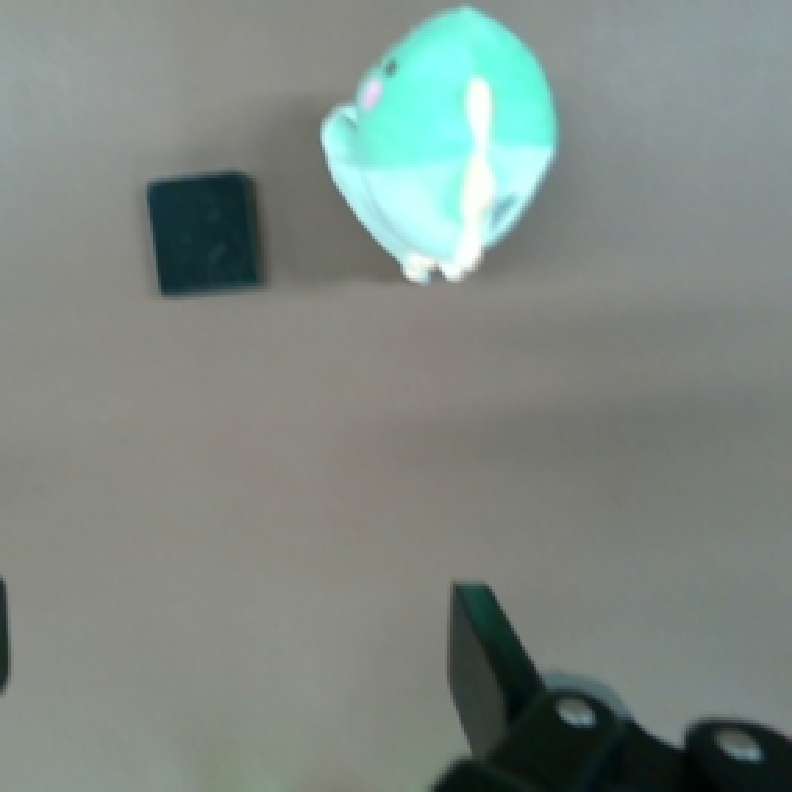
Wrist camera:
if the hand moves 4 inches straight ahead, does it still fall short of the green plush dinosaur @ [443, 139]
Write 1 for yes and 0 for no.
1

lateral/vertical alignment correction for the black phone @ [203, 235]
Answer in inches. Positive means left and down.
[+1.7, -3.2]

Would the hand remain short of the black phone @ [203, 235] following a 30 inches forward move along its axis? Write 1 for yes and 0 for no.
0

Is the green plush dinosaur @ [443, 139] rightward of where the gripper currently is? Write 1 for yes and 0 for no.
1

